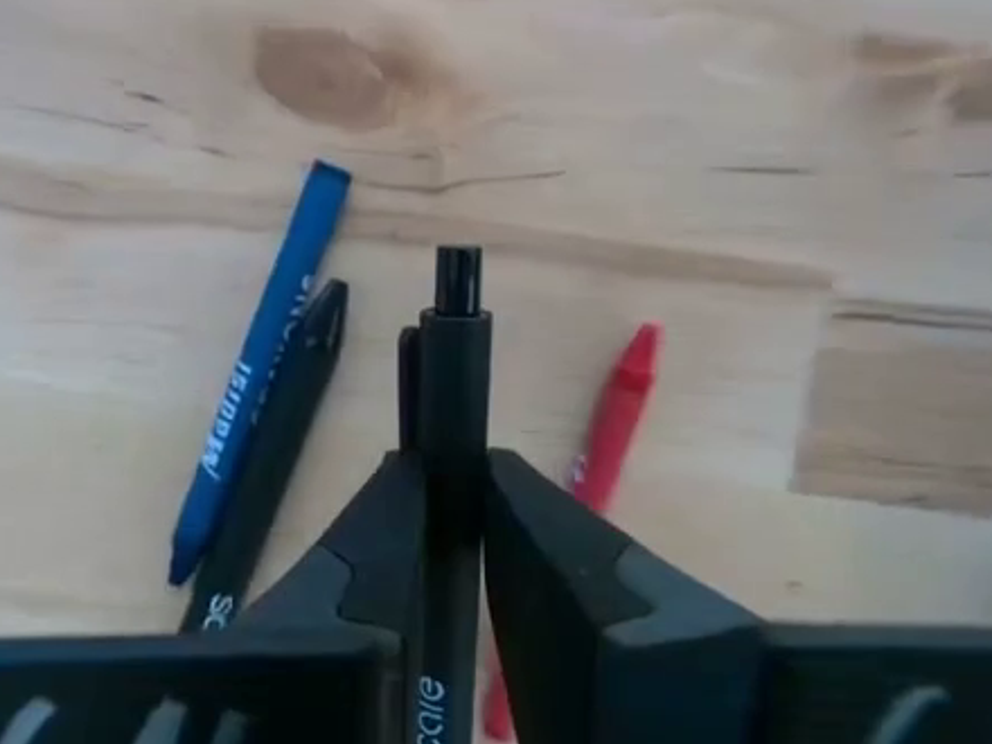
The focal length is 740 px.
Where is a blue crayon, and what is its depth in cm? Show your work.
Pixel: (328, 179)
Edges: (171, 583), (335, 168)
Span in pixels = sqrt((335 - 171)**2 + (583 - 168)**2) = 446 px
True span ~ 8.7 cm
Distance = focal length * true span / span in pixels = 740 * 8.7 / 446 = 14.4 cm
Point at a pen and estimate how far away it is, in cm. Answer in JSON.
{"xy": [598, 461], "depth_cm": 14.1}
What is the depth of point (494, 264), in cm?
13.8
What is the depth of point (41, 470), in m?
0.145
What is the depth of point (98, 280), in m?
0.140
